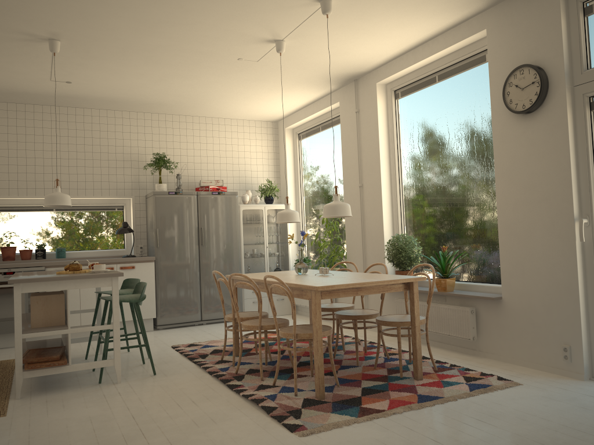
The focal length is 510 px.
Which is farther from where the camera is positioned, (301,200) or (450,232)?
(301,200)

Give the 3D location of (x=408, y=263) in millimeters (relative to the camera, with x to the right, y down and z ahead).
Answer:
(1127, 451, 5192)

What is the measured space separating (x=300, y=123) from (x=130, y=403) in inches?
192

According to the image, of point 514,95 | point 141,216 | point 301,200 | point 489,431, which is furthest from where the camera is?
point 301,200

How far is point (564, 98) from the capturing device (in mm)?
3658

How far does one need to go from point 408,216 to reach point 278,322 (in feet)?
6.99

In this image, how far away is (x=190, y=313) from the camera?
21.8 ft

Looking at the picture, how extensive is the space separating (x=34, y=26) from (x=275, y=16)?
6.50 feet

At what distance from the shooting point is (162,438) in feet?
9.30

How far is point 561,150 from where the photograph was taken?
12.1ft

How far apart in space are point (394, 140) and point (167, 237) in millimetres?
3085

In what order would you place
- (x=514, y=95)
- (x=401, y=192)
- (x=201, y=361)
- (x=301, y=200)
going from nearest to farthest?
(x=514, y=95) < (x=201, y=361) < (x=401, y=192) < (x=301, y=200)

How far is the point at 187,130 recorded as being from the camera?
7297 millimetres

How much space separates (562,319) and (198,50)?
12.7ft

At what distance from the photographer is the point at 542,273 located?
3842 millimetres

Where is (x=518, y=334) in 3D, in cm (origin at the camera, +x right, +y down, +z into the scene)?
(174, 91, 405)

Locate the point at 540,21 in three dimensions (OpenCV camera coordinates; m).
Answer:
(1.81, -1.46, 3.82)

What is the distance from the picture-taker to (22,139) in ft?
20.8

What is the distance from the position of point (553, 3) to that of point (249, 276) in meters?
3.20

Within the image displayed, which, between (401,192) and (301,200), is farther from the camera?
(301,200)

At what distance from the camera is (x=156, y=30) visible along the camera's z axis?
4385 mm

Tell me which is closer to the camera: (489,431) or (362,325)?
(489,431)

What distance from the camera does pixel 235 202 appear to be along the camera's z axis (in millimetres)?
7012
